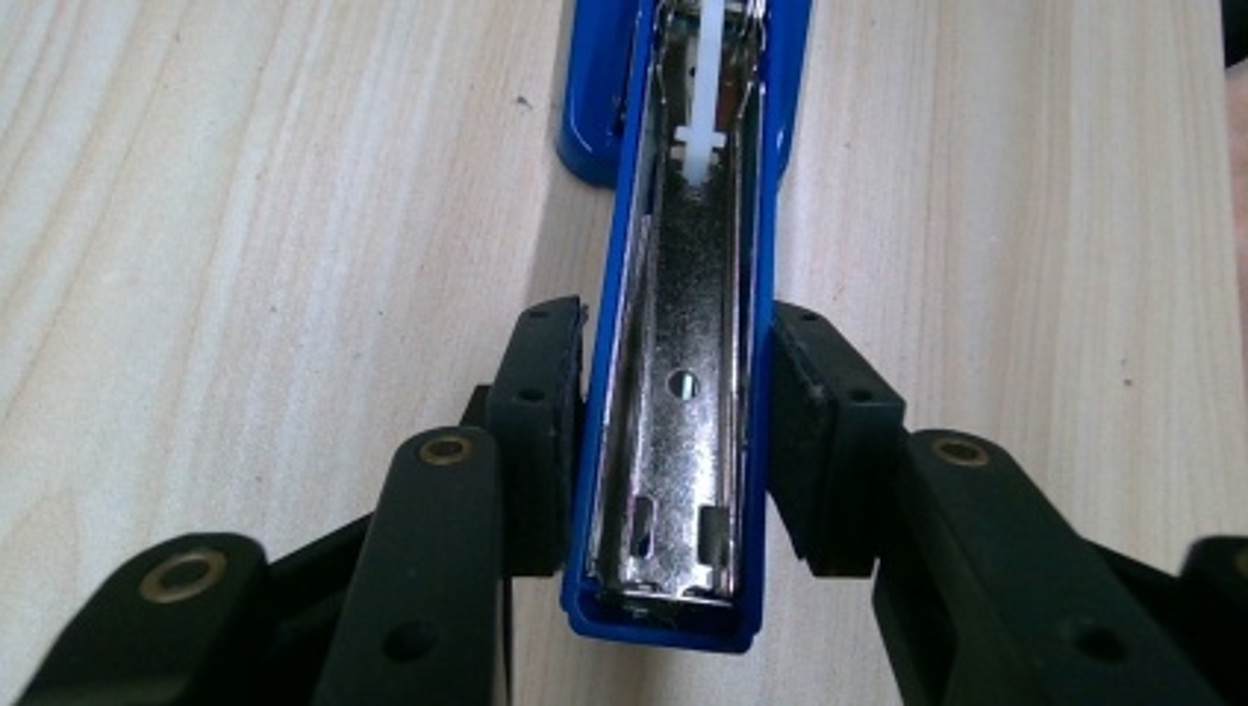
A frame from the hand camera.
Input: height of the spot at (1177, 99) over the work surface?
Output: 0.000 metres
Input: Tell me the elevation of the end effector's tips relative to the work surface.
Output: 0.019 metres
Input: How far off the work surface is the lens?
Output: 0.127 metres
